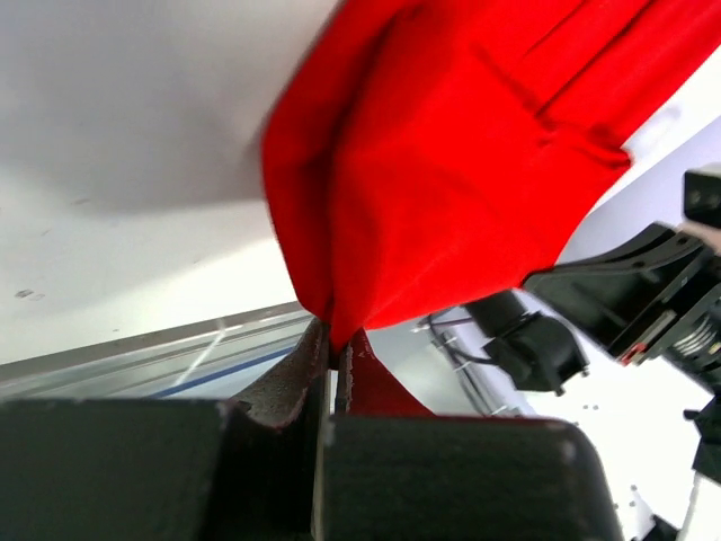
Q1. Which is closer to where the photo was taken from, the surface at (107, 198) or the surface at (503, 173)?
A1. surface at (107, 198)

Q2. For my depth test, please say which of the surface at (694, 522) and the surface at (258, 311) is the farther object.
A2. surface at (694, 522)

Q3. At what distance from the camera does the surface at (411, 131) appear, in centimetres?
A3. 16.3

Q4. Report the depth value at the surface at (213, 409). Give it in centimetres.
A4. 3.5

